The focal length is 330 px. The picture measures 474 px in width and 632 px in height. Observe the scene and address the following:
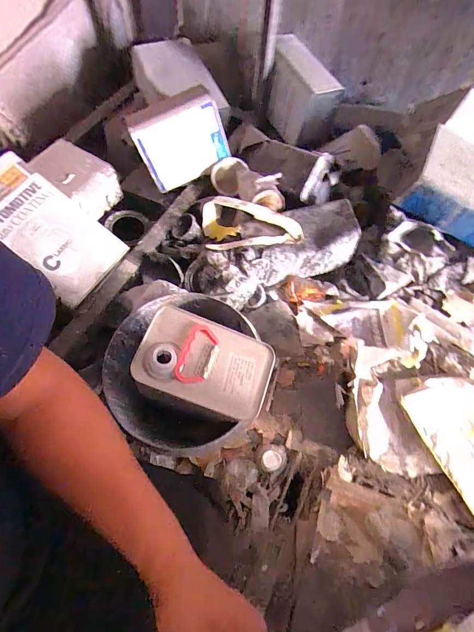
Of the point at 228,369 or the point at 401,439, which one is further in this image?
the point at 401,439

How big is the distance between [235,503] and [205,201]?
0.658 metres

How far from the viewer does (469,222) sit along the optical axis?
0.723 m

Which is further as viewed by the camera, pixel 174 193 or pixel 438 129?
pixel 174 193

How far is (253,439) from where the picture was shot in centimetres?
72.1

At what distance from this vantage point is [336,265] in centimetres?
82.3

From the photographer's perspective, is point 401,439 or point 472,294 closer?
point 401,439

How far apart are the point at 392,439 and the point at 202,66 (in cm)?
118.5

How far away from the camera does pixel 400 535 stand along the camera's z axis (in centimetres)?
63.6

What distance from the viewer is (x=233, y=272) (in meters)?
0.699

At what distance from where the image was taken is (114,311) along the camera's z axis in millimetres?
696

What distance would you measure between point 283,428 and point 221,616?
479 mm

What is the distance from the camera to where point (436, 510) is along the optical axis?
2.202ft

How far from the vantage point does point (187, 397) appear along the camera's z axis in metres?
0.427

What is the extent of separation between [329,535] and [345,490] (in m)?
0.088

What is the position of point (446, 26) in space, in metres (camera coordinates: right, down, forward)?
(0.460, -0.635, 0.720)

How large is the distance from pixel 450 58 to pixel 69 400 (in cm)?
107.7

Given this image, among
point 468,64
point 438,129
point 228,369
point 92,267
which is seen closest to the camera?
point 228,369

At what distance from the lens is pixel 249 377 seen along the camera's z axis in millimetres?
450

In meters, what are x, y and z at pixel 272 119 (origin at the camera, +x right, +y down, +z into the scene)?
(0.109, -0.611, 1.018)

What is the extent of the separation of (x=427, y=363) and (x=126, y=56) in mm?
1236

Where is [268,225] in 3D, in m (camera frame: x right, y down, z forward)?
(0.071, -0.205, 0.744)

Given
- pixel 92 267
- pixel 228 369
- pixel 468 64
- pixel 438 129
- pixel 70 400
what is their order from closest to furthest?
pixel 70 400 → pixel 228 369 → pixel 92 267 → pixel 438 129 → pixel 468 64
